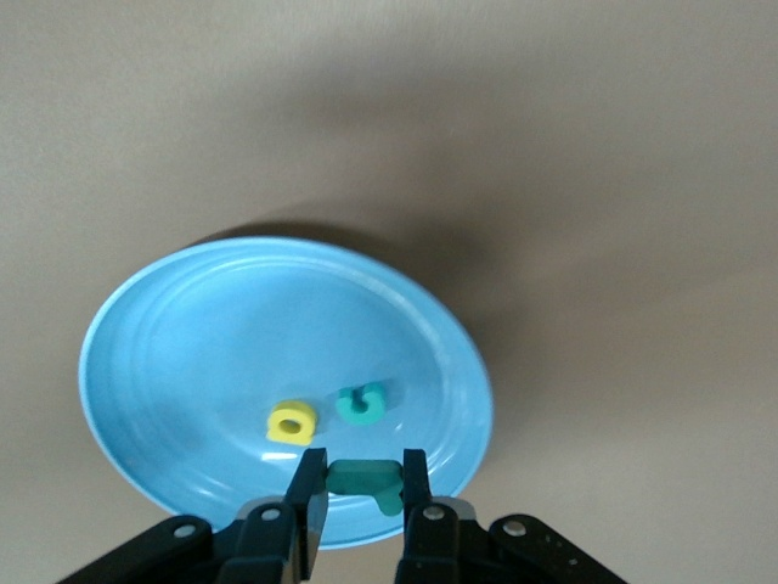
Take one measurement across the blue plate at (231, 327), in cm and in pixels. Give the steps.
True size ≈ 18.6 cm
Edge pixels: (83, 404), (474, 347)
Size in the image = √((474 - 83)² + (404 - 347)²) = 395 px
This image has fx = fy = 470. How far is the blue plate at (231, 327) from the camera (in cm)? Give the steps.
Depth = focal length × true size / size in the image = 470 × 18.6 / 395 = 22.1 cm
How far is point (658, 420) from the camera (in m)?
0.262
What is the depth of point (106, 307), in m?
0.196
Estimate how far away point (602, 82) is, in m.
0.180
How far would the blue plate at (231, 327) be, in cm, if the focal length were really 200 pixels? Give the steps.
Depth = focal length × true size / size in the image = 200 × 18.6 / 395 = 9.4 cm
